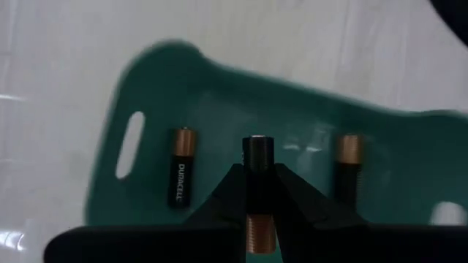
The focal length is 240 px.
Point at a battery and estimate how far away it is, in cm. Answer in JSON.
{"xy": [179, 192], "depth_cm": 14.4}
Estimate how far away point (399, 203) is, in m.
0.140
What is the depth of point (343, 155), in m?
0.139
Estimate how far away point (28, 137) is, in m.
0.171
